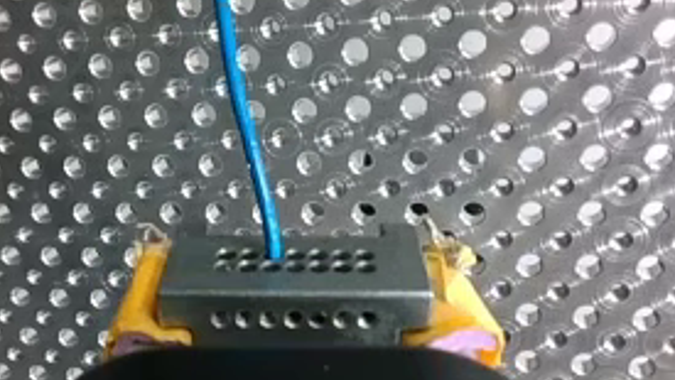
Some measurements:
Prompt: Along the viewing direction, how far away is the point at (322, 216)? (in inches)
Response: 11.2 in

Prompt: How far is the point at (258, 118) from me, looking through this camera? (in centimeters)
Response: 27.8 cm

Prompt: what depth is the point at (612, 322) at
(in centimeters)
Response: 27.4 cm

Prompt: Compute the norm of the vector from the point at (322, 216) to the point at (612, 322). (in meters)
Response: 0.113 m

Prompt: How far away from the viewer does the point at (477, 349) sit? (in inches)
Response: 5.2 in

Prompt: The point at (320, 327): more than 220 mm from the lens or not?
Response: no

